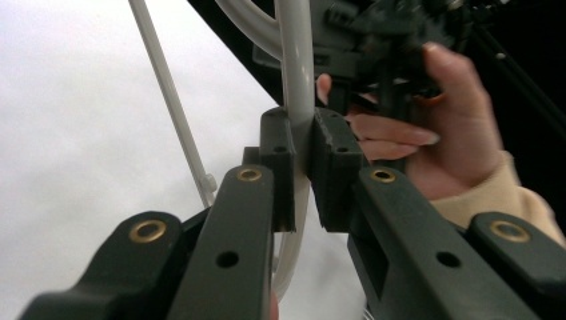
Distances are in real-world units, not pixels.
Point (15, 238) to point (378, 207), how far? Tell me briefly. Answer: The Euclidean distance from point (15, 238) to point (378, 207) measures 0.180m.
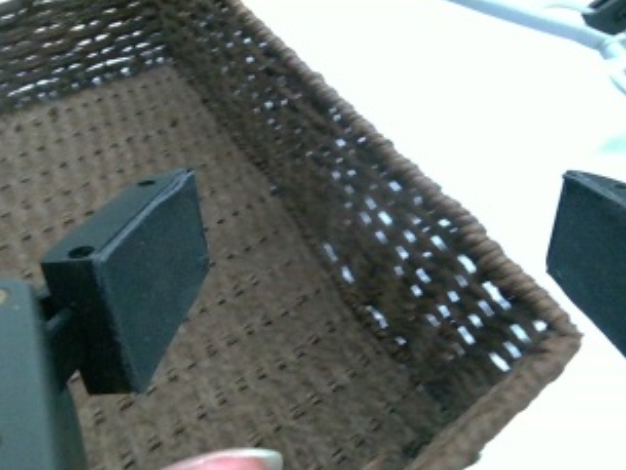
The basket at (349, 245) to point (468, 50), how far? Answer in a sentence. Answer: The Euclidean distance from the basket at (349, 245) to point (468, 50) measures 0.308m.
